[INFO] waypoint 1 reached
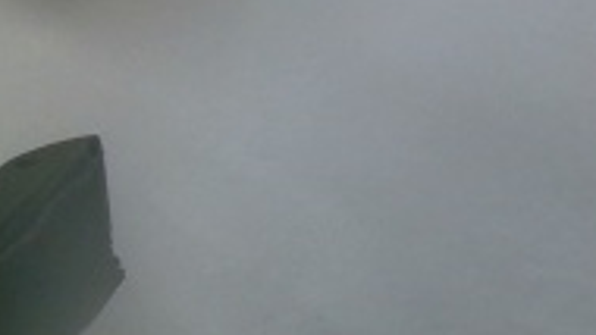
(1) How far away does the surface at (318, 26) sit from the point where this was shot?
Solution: It's 190 millimeters away.
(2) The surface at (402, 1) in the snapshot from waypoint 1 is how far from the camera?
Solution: Roughly 193 millimeters from the viewpoint.
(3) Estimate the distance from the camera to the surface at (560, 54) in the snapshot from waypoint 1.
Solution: 174 millimeters from the camera.
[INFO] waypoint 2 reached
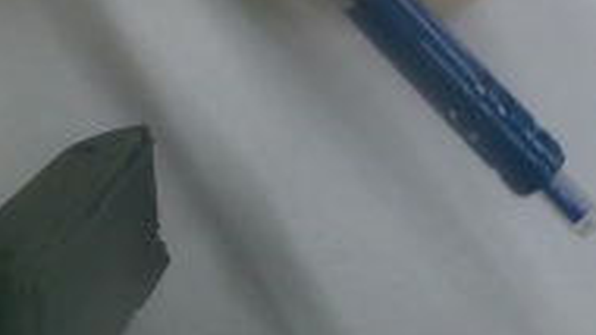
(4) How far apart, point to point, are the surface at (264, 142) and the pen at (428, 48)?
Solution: I'd say 62 millimeters.
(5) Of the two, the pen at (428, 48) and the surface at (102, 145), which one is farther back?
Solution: The more distant is the pen at (428, 48).
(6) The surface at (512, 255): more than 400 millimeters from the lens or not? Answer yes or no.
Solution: No.
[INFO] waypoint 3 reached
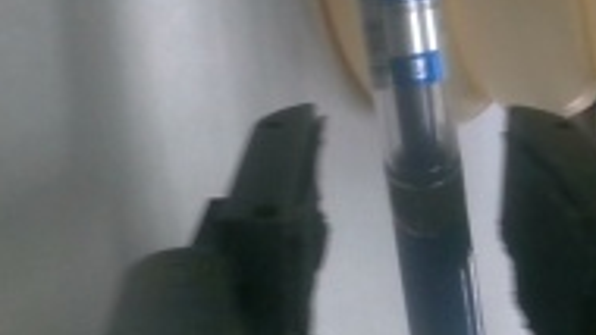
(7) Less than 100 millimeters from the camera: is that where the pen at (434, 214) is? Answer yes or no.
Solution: Yes.
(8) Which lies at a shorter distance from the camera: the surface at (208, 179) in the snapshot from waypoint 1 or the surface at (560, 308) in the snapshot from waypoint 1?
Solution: The nearer one is the surface at (560, 308) in the snapshot from waypoint 1.
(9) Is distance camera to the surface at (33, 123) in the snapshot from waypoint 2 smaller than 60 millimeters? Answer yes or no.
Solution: No.
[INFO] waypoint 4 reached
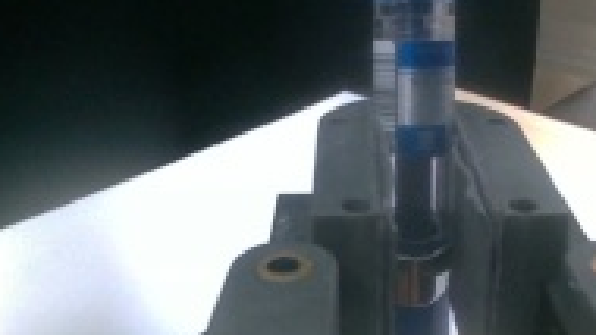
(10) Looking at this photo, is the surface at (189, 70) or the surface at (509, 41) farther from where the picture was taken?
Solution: The surface at (509, 41) is farther.
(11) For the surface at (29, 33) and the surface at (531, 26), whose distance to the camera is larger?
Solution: It's the surface at (531, 26).
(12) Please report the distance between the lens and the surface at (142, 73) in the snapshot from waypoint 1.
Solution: The depth is 185 millimeters.
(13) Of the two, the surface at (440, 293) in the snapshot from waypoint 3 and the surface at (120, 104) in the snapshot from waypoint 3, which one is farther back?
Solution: The surface at (120, 104) in the snapshot from waypoint 3 lies farther out.
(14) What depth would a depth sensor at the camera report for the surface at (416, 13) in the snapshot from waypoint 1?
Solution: 189 millimeters.
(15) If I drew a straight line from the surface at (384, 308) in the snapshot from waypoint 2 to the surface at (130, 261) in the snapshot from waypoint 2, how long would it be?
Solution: The distance is about 84 millimeters.
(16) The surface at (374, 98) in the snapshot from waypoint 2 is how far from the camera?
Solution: The camera is 190 millimeters from the surface at (374, 98) in the snapshot from waypoint 2.
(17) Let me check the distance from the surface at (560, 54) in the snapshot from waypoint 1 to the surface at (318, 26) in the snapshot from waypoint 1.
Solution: About 66 millimeters.
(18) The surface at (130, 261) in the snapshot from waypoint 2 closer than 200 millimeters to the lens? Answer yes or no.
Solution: Yes.
